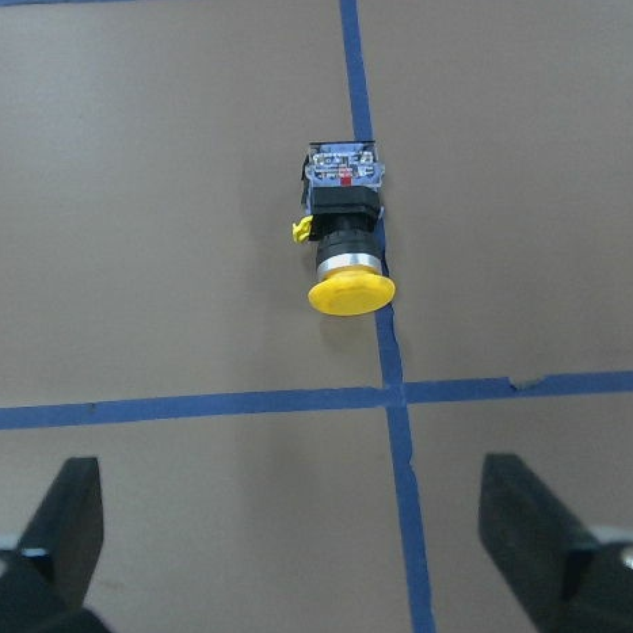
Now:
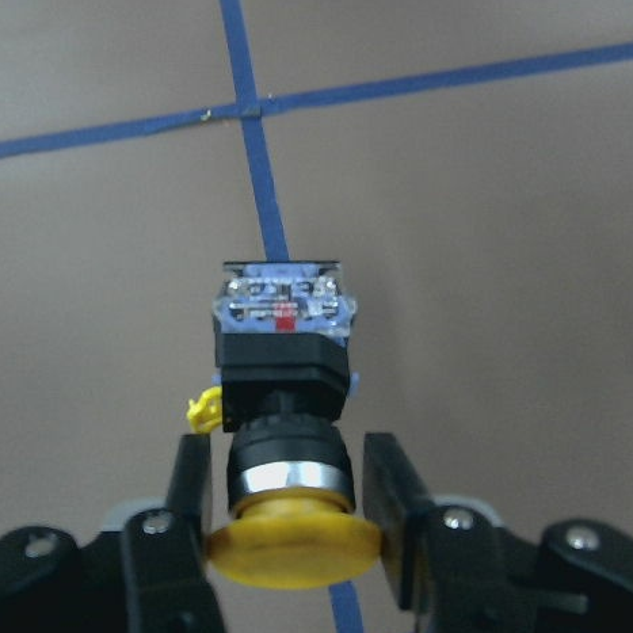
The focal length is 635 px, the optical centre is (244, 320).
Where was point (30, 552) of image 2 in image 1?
on the gripper
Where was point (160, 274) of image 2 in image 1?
[264, 102]
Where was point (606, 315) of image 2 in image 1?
[614, 170]
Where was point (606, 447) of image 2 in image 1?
[602, 264]
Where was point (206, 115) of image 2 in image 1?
out of view
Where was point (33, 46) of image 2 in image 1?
out of view
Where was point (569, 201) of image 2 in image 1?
[595, 84]
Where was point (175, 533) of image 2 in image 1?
on the gripper
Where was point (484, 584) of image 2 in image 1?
on the gripper
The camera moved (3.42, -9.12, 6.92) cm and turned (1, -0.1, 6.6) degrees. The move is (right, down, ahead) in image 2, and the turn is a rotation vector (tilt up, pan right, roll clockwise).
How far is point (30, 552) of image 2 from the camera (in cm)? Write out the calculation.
Match in image 1: it moves with the camera, so can't triangulate
Depth by eye ≈ 10.3 cm
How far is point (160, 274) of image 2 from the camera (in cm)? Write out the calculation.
Match in image 1: (264, 102)
Lens distortion: small
Without the rotation = (264, 102) rotated by (-1, 0.1, -6.6) degrees = (241, 113)
Disparity in y = 113 - 274 = -161 px
Pixels from centre = 113 - 320 = -207 px
Depth = (focal length · move down - pixels from centre · move ahead) / disparity = (635 · (-9.12) - (-207) · 6.92) / (-161) = (-5791.2 - (-1432.44)) / (-161) = -4358.76 / (-161) = 27.1 cm
